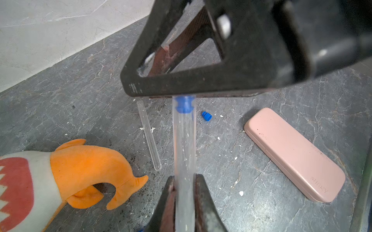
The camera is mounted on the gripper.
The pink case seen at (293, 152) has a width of 0.073 m.
